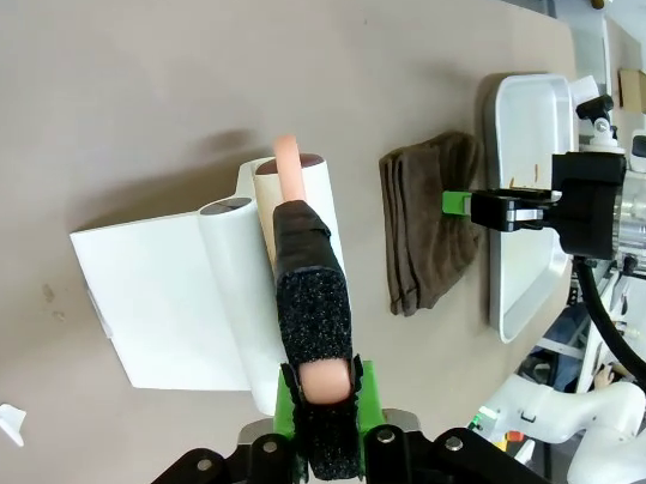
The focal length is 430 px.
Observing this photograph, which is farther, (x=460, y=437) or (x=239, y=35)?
(x=239, y=35)

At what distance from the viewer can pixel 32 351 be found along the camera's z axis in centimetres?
19.7

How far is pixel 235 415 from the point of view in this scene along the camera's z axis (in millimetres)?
302

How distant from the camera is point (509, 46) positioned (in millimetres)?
512

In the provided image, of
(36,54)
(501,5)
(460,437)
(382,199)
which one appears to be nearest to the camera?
(460,437)

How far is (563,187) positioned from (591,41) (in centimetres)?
374.0

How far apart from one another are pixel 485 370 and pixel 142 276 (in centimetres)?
56.3

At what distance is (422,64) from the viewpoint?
38.5 cm

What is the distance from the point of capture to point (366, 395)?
0.398 feet

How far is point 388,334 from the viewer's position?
1.363ft

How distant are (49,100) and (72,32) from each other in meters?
0.04

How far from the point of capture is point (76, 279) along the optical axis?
21.2cm

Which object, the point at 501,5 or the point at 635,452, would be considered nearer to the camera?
the point at 501,5

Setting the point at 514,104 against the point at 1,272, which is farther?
the point at 514,104

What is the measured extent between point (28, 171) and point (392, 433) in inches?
8.16

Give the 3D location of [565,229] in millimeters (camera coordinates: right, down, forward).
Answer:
(190, -13, 305)

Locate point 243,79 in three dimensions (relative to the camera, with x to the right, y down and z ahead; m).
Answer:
(-0.050, -0.106, 0.264)

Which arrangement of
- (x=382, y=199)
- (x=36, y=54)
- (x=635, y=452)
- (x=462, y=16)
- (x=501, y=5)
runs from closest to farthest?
(x=36, y=54) < (x=382, y=199) < (x=462, y=16) < (x=501, y=5) < (x=635, y=452)

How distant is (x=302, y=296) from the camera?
0.10 m

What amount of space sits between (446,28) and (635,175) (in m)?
0.24

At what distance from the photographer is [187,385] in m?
0.23

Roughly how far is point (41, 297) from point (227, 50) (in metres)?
0.18

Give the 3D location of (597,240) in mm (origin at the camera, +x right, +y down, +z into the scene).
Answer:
(208, -6, 284)
